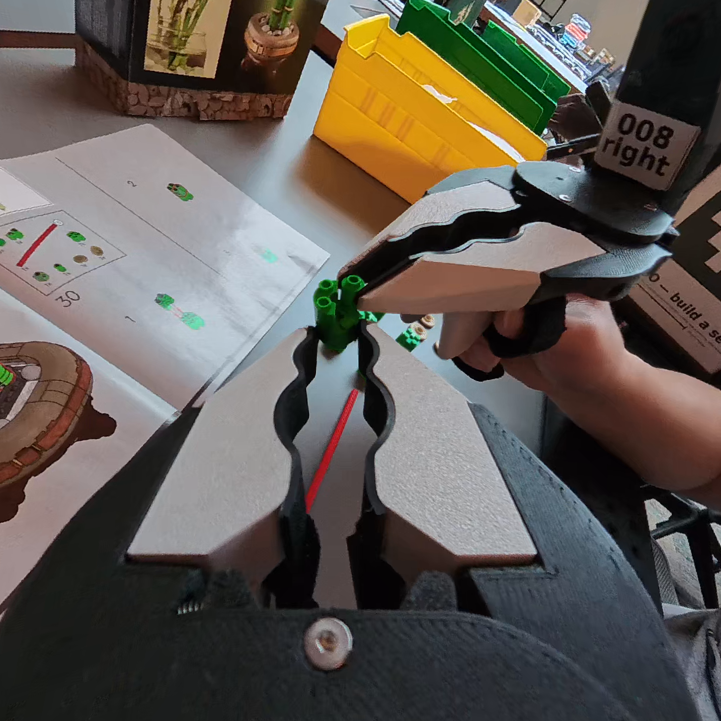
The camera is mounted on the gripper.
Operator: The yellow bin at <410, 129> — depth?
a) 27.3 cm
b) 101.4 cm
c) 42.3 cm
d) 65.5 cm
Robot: c
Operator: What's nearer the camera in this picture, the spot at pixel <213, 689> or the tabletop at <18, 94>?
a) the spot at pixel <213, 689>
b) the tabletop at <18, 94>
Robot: a
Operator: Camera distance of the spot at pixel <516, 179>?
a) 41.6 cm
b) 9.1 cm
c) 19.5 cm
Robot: c
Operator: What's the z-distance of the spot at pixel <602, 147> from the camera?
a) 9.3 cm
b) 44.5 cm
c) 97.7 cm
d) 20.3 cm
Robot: d
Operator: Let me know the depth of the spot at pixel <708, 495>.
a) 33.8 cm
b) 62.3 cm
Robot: a
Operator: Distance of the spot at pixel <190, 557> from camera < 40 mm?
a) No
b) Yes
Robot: a
